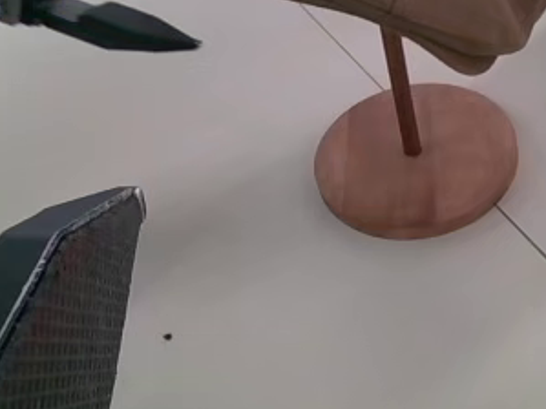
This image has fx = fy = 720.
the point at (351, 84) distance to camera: 58cm
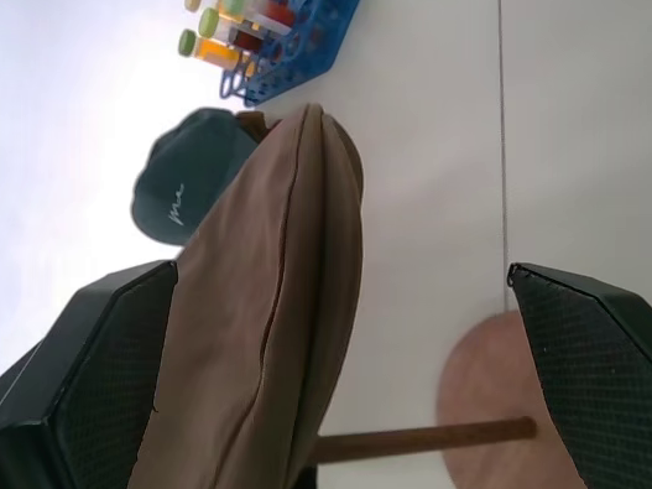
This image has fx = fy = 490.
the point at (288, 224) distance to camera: 12cm
